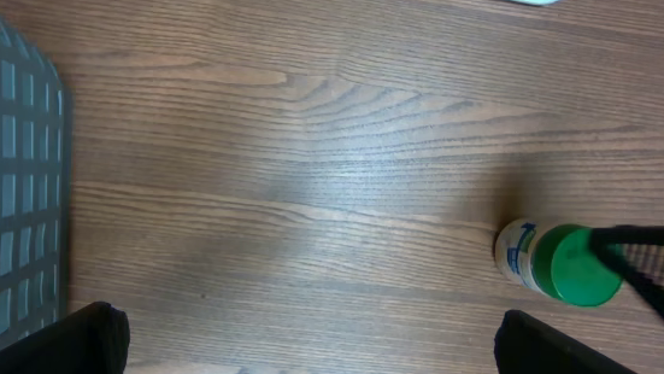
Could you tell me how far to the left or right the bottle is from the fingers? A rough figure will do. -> Right by 19cm
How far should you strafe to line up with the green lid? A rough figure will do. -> Right by 20cm
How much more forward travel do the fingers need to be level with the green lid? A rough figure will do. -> Roughly 16cm
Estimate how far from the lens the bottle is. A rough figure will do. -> Roughly 31cm
